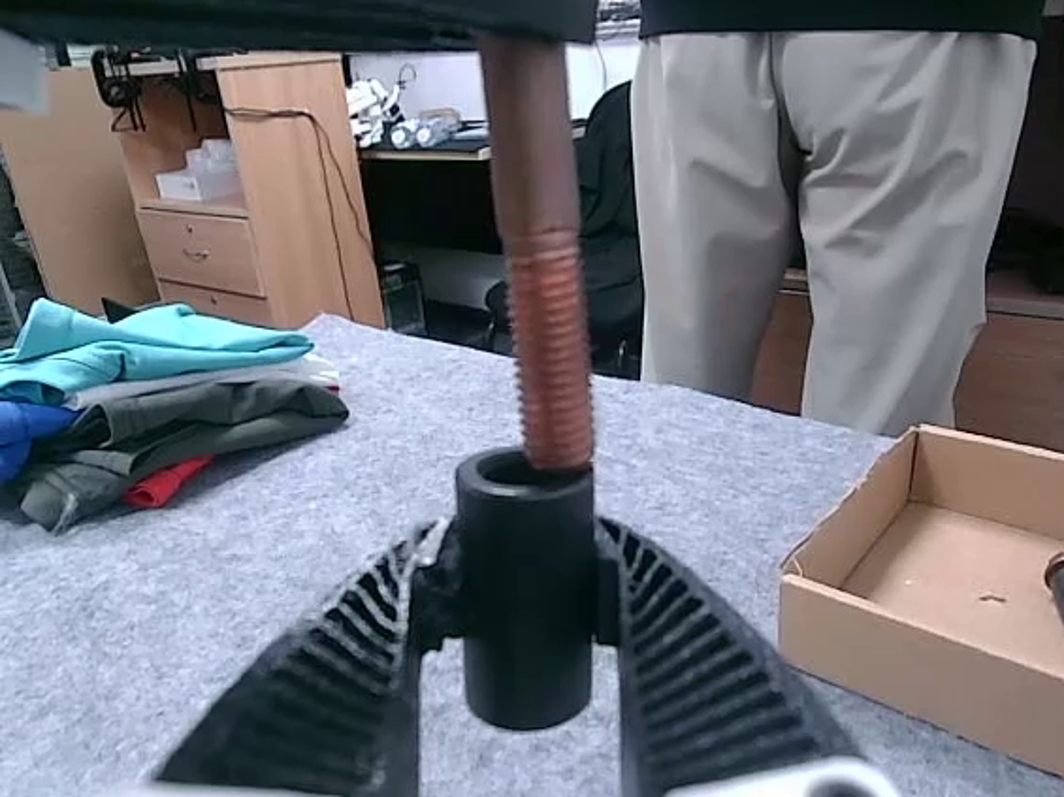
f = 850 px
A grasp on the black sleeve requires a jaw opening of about 2.0 centimetres.
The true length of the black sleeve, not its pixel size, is 3.9 centimetres.
